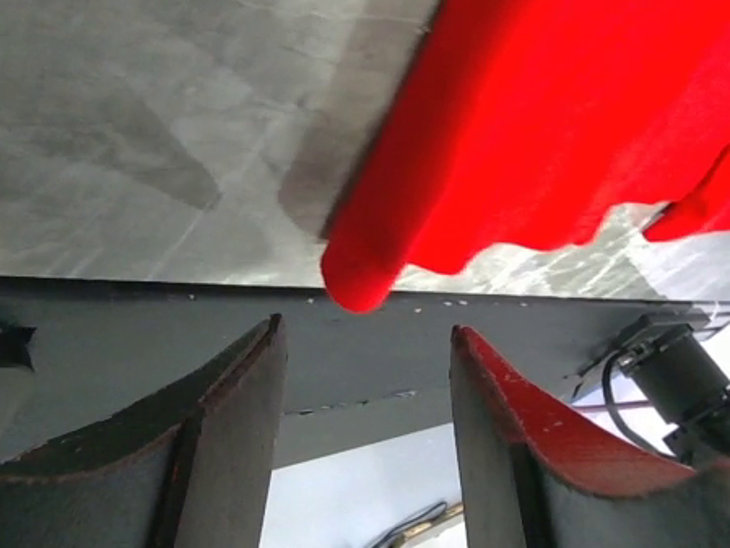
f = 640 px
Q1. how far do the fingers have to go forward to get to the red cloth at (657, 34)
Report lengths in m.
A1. Roughly 0.067 m.

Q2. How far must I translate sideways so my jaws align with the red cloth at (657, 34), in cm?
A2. Right by 7.3 cm.

